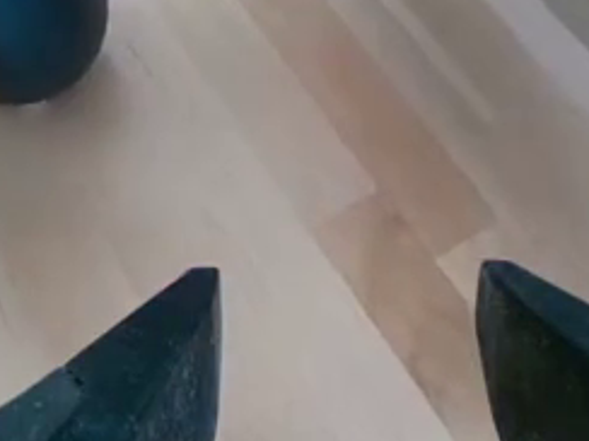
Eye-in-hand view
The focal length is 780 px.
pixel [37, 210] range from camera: 0.398m
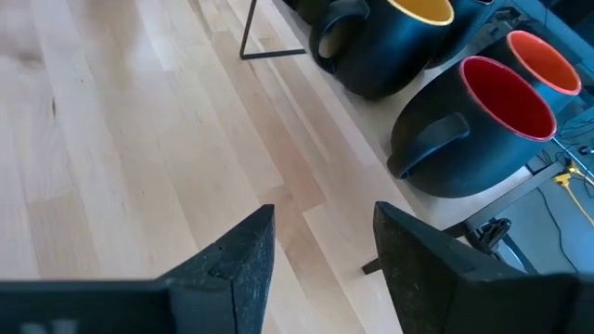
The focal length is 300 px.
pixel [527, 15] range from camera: 2.455m
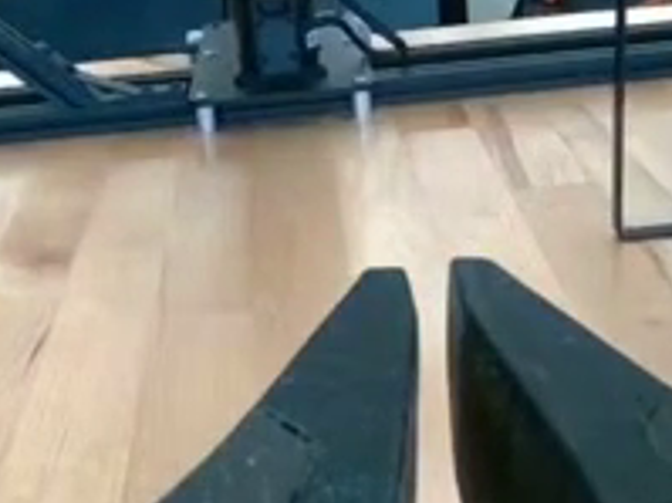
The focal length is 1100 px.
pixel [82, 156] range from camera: 0.721m
